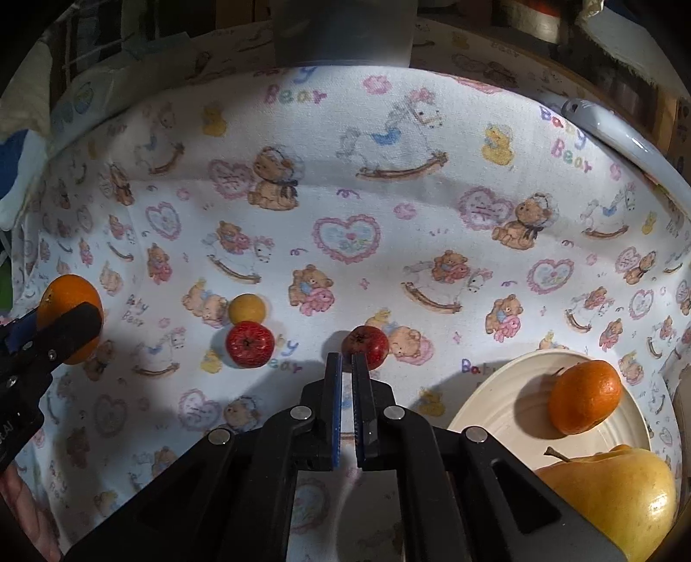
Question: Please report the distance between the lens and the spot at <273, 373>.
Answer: Around 0.144 m.

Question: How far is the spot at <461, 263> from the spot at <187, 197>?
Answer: Approximately 0.167 m.

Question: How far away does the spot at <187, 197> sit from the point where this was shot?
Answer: It's roughly 0.134 m from the lens.

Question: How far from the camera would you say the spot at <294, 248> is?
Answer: Estimated at 0.151 m.

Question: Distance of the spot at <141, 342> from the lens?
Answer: Roughly 0.148 m.

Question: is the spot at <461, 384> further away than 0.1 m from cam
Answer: Yes.

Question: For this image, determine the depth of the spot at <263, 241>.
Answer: About 0.151 m from the camera.

